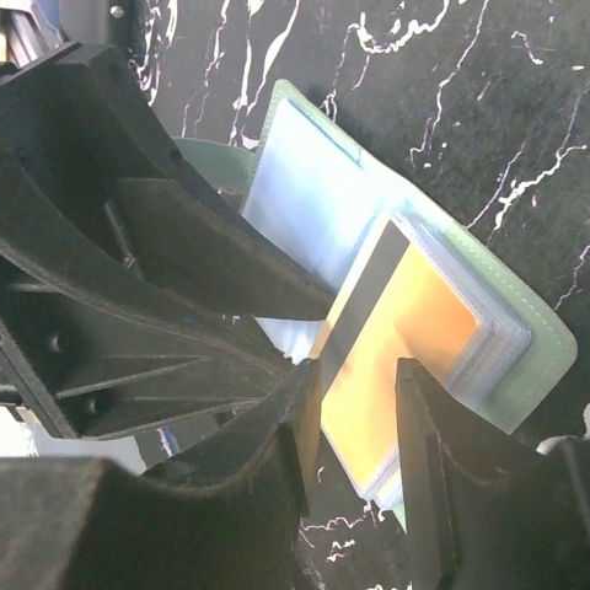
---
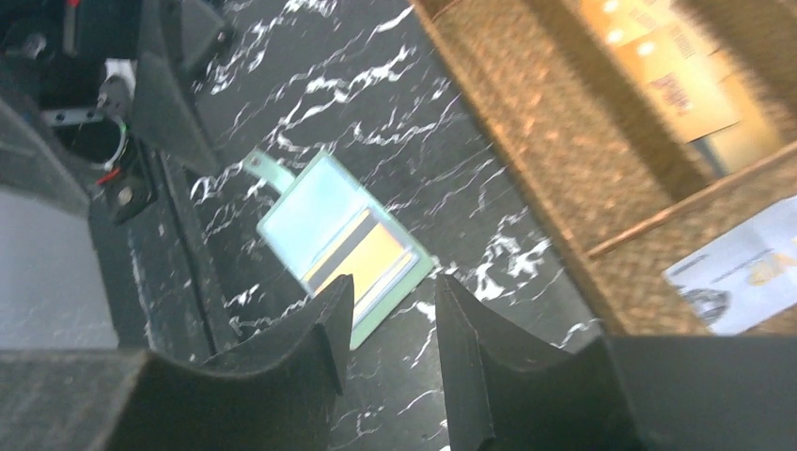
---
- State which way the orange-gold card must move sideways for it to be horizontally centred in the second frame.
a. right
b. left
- b.
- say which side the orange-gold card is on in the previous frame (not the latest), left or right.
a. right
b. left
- a.
